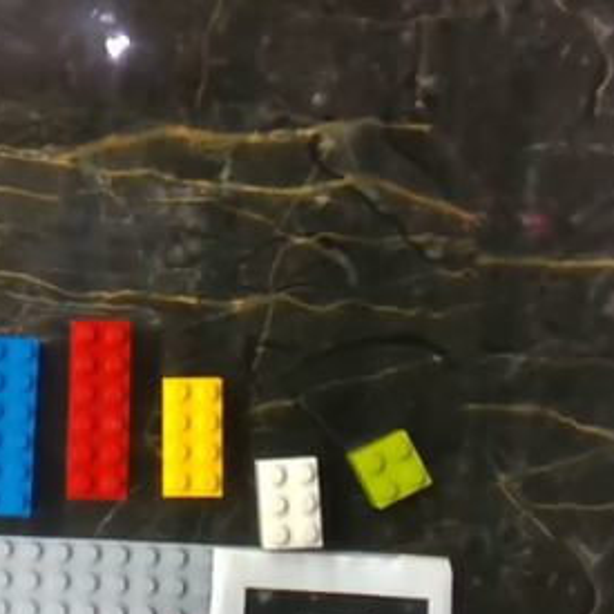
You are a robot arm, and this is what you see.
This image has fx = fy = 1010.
- the yellow brick at (193, 394) depth estimate: 272 millimetres
- length of the yellow brick at (193, 394): 32 millimetres
- the yellow brick at (193, 394) span across: 16 millimetres
